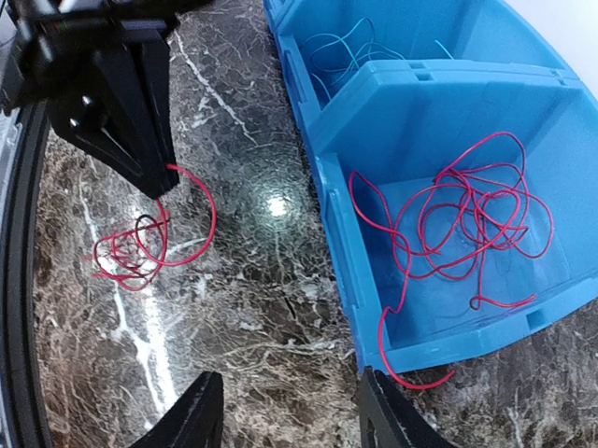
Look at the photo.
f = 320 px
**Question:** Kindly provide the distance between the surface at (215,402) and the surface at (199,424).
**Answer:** about 0.020 meters

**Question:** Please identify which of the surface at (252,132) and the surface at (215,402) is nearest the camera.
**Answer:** the surface at (215,402)

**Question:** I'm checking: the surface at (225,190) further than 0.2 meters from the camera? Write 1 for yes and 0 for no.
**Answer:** 1

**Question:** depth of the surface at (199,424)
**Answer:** about 0.071 meters

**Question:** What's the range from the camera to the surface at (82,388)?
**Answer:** about 0.193 meters

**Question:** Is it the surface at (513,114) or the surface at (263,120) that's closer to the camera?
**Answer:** the surface at (513,114)

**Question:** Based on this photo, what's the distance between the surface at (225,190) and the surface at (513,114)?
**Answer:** about 0.240 meters

